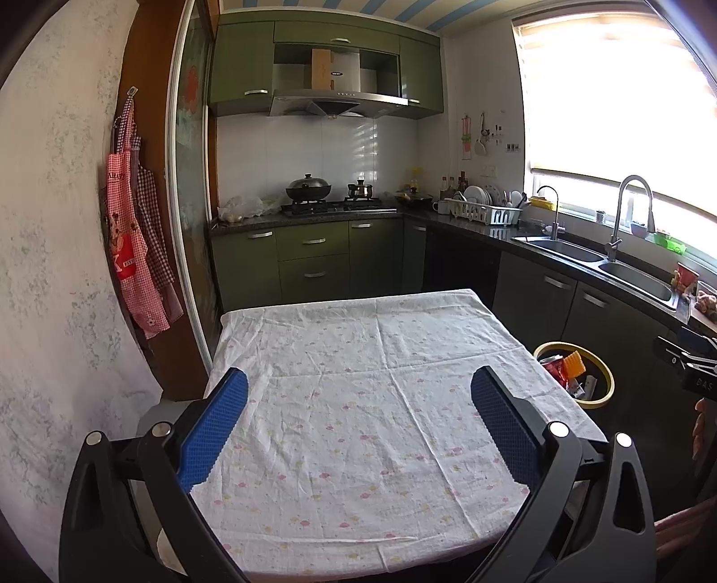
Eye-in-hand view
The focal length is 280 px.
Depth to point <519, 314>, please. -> Close to 102.6 centimeters.
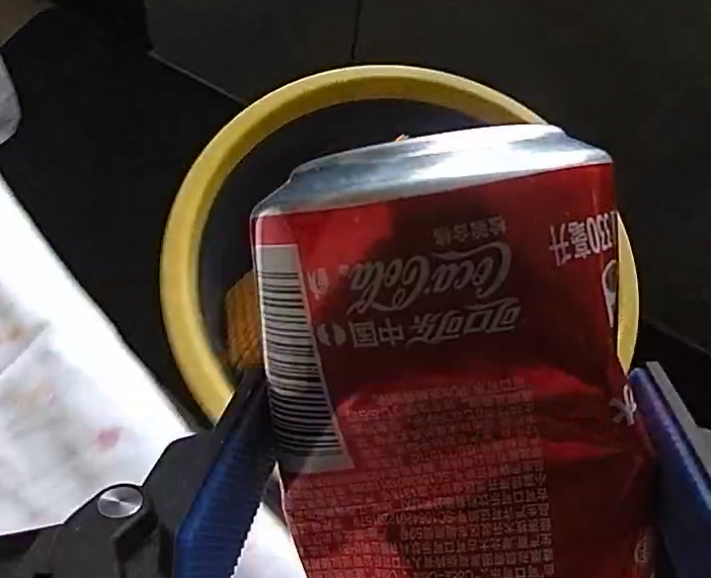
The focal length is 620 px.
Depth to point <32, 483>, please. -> Close to 19.5 centimeters.
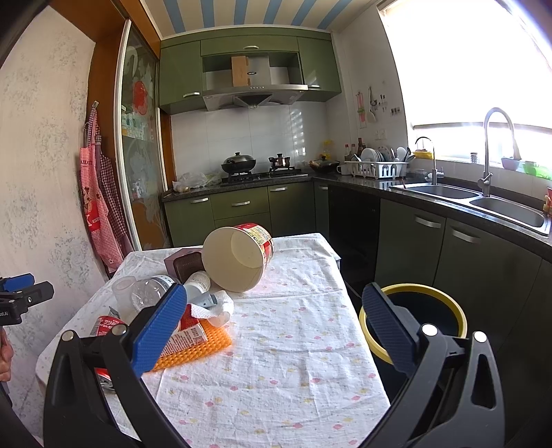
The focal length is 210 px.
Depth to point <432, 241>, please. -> Close to 62.4 centimeters.
